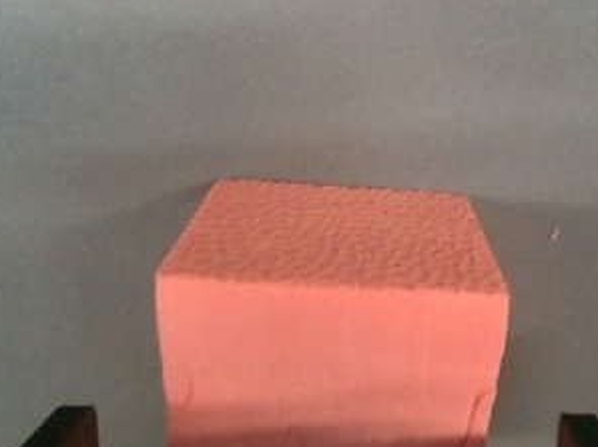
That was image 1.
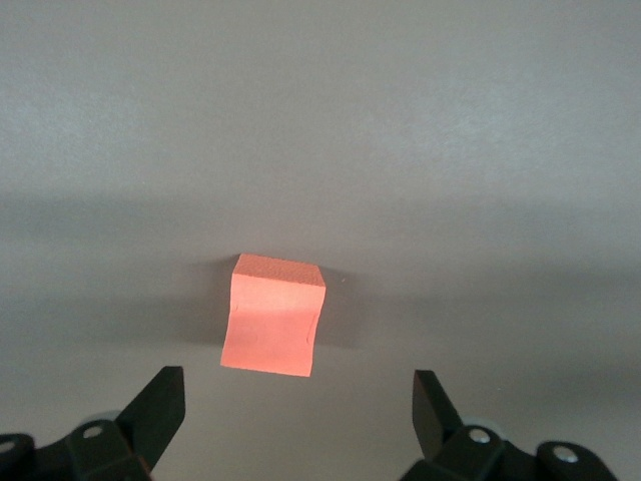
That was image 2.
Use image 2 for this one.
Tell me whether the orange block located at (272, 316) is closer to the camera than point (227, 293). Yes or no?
Yes

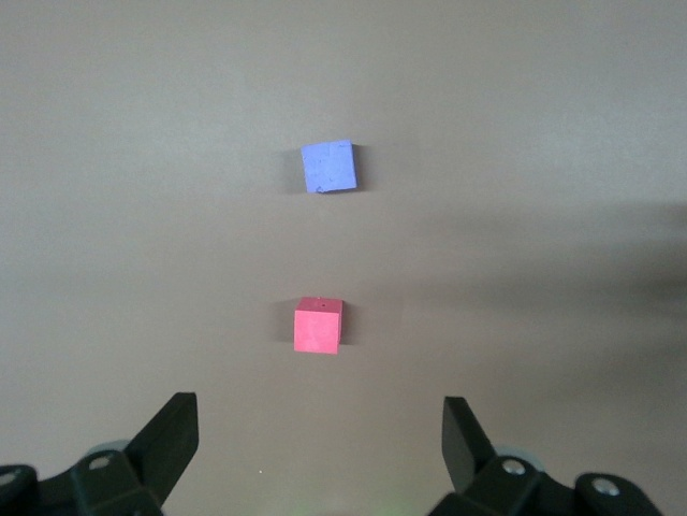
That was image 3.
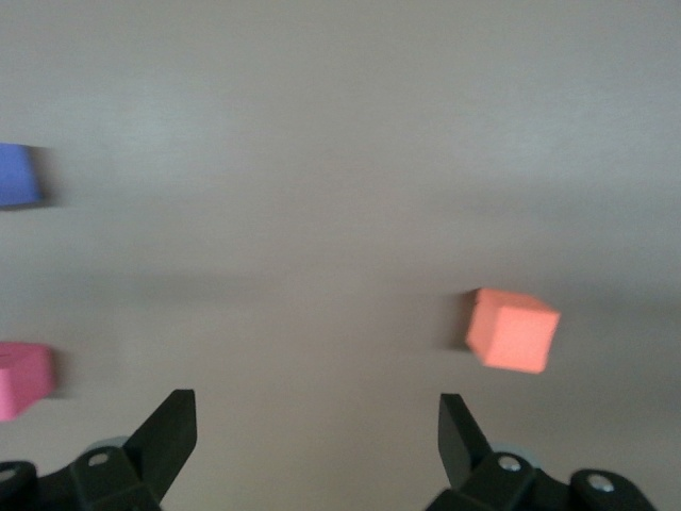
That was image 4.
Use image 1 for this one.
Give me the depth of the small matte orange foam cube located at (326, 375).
About 13.0 cm

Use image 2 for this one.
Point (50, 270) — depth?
About 28.0 cm

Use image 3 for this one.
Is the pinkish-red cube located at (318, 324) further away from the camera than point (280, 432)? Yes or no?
No

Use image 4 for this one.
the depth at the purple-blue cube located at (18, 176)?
About 41.5 cm

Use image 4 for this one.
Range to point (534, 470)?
About 10.3 cm

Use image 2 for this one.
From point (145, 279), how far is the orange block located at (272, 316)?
About 11.3 cm

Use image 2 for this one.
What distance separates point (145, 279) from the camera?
About 28.7 cm

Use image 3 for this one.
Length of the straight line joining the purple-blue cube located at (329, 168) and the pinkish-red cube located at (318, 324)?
About 20.4 cm

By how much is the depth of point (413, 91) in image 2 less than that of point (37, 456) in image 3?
41.8 cm

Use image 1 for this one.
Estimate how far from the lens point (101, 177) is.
About 18.6 cm

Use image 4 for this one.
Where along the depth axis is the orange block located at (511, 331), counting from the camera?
About 39.8 cm

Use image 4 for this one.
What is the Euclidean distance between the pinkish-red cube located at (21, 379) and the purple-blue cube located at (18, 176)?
About 21.4 cm

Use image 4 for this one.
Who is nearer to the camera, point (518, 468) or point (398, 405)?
Point (518, 468)

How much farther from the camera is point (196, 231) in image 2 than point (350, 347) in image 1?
15.5 cm

